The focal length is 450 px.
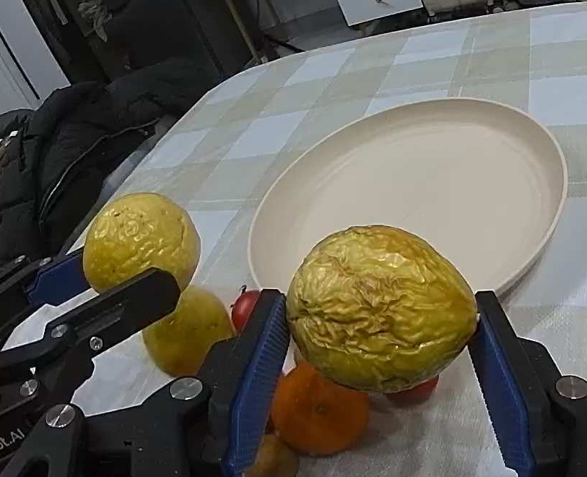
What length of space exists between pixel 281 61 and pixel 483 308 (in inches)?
22.91

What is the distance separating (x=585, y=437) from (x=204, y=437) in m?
0.07

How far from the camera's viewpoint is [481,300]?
107 mm

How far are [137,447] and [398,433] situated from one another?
0.14 m

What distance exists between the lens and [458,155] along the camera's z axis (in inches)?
10.90

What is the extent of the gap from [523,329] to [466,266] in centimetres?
4.9

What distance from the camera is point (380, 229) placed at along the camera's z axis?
0.364 feet

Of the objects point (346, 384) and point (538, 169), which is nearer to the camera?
point (346, 384)

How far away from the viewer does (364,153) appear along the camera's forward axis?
1.063ft

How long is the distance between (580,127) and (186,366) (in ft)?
0.95

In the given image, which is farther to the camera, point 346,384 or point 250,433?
point 346,384

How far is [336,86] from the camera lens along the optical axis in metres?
0.46

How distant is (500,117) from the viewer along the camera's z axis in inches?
10.28

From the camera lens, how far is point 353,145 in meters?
0.33

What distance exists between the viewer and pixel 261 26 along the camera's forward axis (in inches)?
86.93

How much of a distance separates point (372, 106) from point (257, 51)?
2.01 metres

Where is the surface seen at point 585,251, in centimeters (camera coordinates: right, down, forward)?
(14.6, 0.9, 18.8)

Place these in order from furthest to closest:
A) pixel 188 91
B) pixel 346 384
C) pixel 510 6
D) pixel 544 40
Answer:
pixel 510 6 > pixel 188 91 > pixel 544 40 > pixel 346 384

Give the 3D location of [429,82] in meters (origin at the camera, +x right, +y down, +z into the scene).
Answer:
(0.125, -0.146, 0.382)

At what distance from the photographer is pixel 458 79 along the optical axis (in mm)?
362

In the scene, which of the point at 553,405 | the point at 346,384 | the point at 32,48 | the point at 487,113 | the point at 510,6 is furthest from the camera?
the point at 32,48

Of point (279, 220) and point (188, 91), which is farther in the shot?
point (188, 91)

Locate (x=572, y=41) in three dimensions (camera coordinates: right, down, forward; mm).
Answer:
(257, -184, 324)
